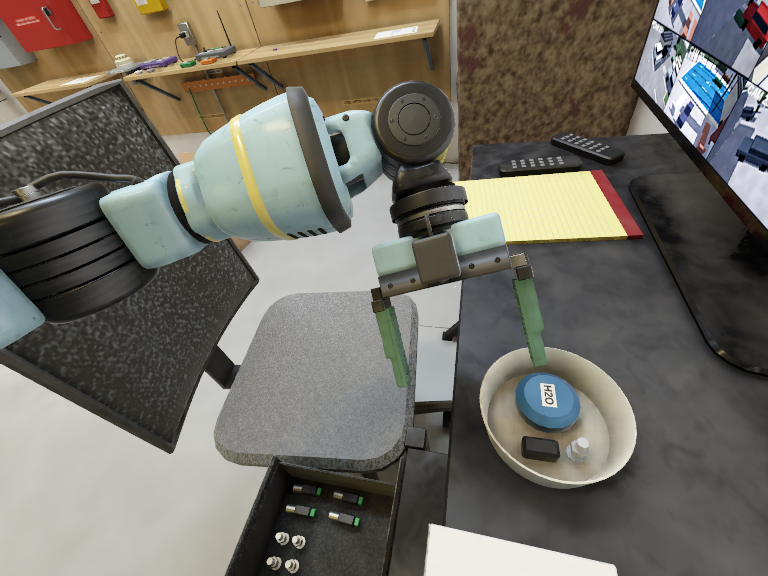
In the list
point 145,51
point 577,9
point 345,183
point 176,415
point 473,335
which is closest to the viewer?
point 345,183

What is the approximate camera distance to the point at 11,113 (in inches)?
106.70

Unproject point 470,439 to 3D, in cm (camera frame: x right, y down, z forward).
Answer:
(9.4, 16.5, 37.4)

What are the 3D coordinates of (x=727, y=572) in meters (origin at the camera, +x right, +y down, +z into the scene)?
(0.273, 0.226, 0.274)

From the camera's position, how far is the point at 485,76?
1246mm

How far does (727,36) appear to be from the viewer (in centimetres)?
46.9

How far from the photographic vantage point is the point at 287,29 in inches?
76.68

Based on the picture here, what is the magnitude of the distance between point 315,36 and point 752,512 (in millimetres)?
2411

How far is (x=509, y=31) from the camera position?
1.157 metres

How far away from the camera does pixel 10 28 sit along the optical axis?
6.946 feet

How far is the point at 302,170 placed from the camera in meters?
0.260

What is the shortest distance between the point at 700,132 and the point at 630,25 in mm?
1009

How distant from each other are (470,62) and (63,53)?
2812mm

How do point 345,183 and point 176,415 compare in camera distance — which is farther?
point 176,415

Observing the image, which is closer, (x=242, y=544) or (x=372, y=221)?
(x=242, y=544)

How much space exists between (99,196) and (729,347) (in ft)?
2.110

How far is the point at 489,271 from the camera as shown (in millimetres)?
279

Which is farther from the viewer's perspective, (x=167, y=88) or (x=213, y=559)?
(x=167, y=88)

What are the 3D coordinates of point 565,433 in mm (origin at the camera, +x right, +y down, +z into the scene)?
(191, 153, 362)

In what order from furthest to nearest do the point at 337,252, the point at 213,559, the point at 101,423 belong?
the point at 337,252, the point at 101,423, the point at 213,559

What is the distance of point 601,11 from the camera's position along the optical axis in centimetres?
114.1

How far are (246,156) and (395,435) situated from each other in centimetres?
57.4

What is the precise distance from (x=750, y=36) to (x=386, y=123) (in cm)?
51.0
